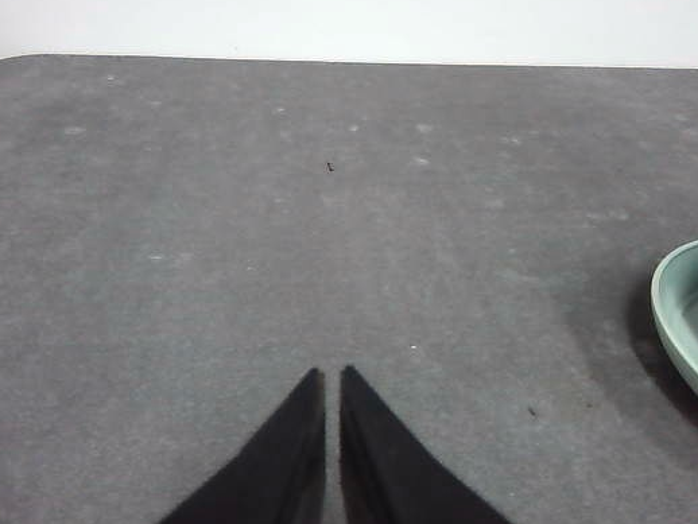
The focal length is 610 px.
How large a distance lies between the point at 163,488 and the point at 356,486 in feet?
0.536

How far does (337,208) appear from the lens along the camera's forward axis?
16.55 inches

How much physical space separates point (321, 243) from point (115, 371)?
14.9 cm

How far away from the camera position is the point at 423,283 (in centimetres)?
35.5

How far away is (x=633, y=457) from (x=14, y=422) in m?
0.259

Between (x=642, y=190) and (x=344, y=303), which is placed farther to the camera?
(x=642, y=190)

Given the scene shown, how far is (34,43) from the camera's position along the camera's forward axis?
0.646 metres

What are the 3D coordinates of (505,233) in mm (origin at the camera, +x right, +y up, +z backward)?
(104, 19, -407)

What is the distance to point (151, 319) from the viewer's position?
31.4 cm

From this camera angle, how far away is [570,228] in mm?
417

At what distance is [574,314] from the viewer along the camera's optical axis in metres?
0.341

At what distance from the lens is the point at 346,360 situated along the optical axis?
0.982ft

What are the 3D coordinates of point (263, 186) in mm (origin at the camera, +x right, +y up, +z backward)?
(-62, 55, -440)

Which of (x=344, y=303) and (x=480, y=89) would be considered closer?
(x=344, y=303)

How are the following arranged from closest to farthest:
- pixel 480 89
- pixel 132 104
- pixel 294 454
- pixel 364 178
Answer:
pixel 294 454
pixel 364 178
pixel 132 104
pixel 480 89

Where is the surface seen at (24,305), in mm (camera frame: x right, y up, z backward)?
(-169, -22, -317)

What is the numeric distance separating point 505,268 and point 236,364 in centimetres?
17.5

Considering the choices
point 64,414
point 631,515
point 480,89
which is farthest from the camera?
point 480,89

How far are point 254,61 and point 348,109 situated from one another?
0.564ft

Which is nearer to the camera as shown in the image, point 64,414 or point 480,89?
point 64,414

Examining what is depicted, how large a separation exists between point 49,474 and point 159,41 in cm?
53.9

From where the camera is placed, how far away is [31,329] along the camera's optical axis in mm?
302

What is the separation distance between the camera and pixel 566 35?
0.707m
